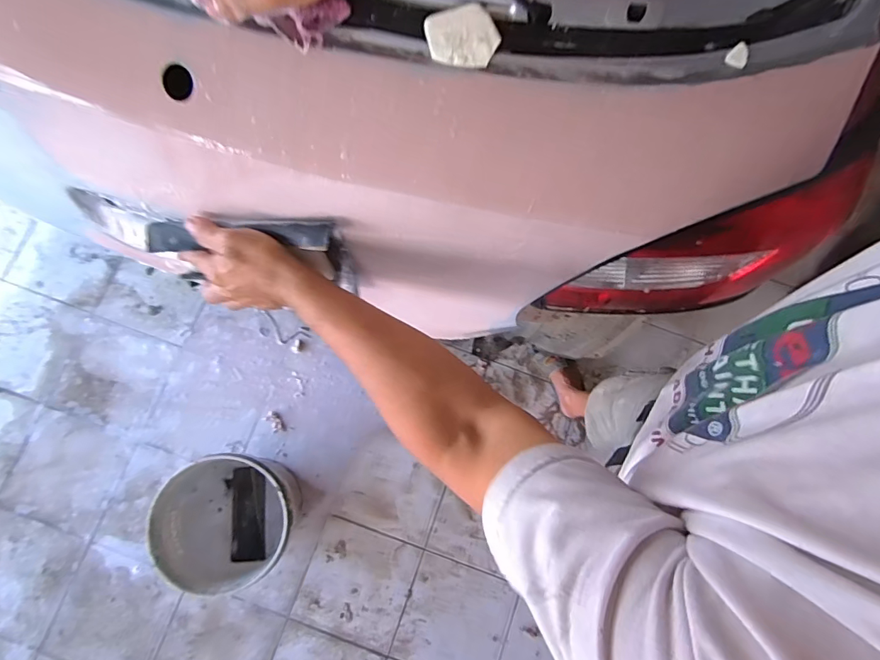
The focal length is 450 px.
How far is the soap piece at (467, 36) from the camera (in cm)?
33.4
